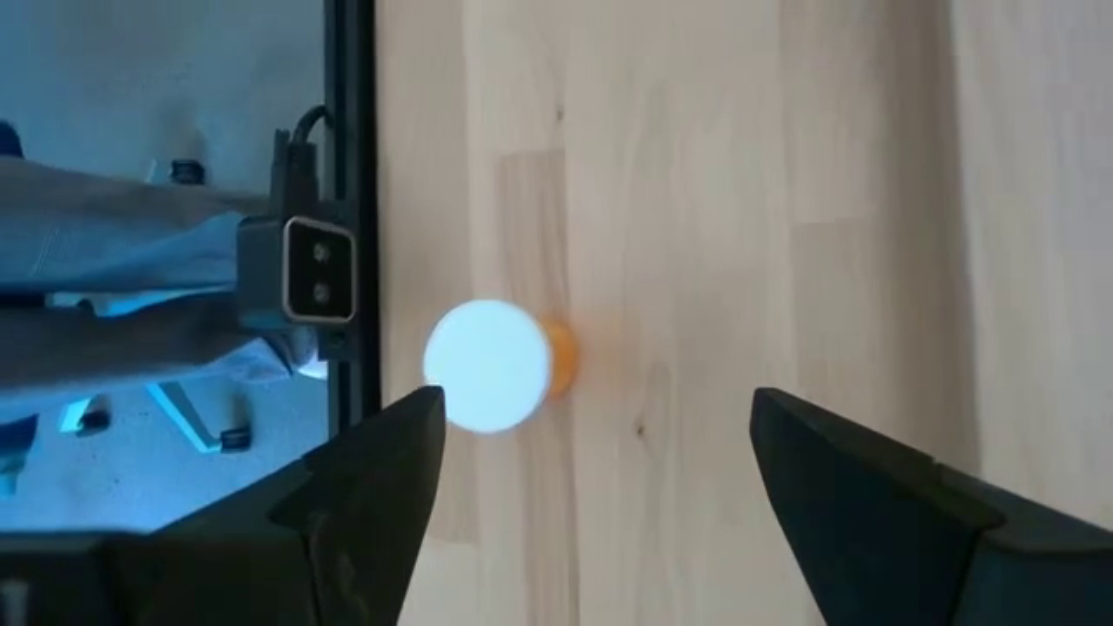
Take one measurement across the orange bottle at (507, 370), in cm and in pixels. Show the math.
Actual size ≈ 4.5 cm
Edge pixels: (467, 302), (532, 413)
Size in pixels = √((532 − 467)² + (413 − 302)²) = 129 px
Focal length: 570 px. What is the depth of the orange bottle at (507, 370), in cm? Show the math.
Depth = focal length × actual size / size in pixels = 570 × 4.5 / 129 = 19.9 cm
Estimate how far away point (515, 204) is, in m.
0.265
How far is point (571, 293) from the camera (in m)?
0.257
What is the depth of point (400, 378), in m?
0.279
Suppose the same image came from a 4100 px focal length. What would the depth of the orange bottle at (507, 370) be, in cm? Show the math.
Depth = focal length × actual size / size in pixels = 4100 × 4.5 / 129 = 143.0 cm
